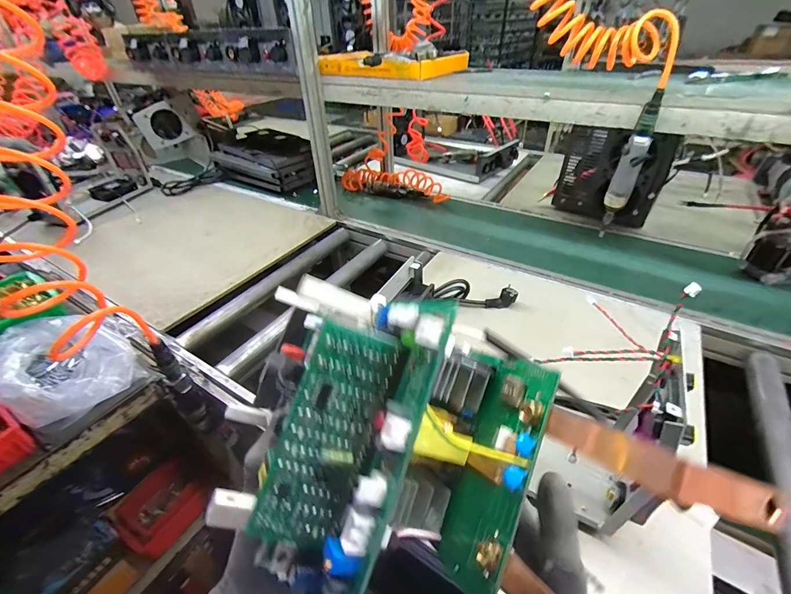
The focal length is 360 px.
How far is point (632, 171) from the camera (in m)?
0.675
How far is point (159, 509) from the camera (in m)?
0.780
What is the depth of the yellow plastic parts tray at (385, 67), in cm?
93.5
